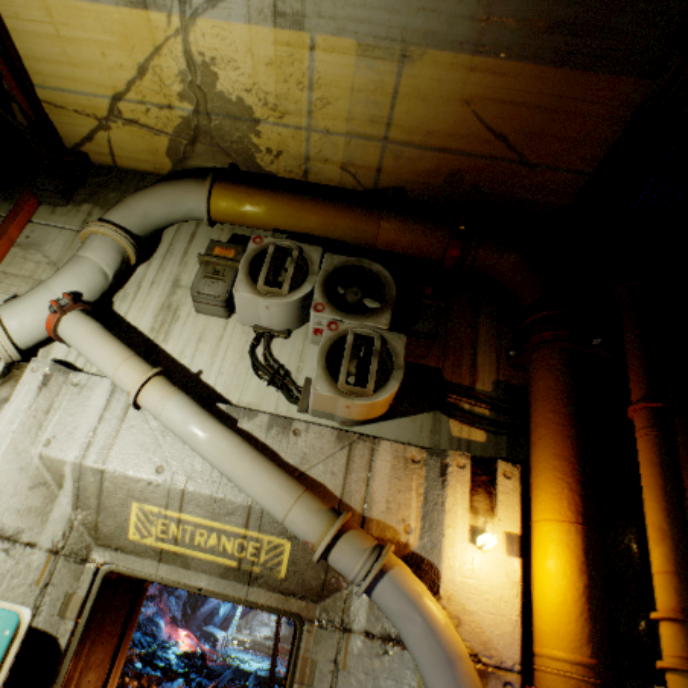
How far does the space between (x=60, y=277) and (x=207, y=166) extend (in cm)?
247

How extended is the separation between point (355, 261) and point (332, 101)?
5.58 feet

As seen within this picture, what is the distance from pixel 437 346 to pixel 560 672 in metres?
3.01

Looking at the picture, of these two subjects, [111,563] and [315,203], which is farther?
[315,203]

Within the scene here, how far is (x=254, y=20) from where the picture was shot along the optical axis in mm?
4526

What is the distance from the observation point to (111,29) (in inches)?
187

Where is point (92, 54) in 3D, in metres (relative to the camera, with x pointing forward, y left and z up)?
(5.01, 2.76, 3.17)

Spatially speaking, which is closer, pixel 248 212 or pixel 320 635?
pixel 320 635

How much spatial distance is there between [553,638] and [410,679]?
42.5 inches

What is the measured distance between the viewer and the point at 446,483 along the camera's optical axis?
437 centimetres

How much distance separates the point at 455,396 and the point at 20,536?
429 cm

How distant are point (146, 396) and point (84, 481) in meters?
0.97

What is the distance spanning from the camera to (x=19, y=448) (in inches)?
162

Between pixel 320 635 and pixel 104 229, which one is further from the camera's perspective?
pixel 104 229

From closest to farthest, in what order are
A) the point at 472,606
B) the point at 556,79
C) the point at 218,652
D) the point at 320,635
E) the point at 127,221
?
1. the point at 472,606
2. the point at 320,635
3. the point at 556,79
4. the point at 127,221
5. the point at 218,652

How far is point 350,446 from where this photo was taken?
180 inches

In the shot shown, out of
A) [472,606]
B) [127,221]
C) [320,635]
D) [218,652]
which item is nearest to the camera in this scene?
[472,606]

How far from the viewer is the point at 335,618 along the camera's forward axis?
4230 mm

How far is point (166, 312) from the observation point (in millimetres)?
5382

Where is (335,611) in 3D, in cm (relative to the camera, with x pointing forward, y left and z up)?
(427, 9, -231)

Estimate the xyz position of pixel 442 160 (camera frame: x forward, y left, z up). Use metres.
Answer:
(5.60, -1.07, 2.06)

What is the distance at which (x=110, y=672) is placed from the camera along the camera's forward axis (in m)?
5.15

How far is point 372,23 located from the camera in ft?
14.6
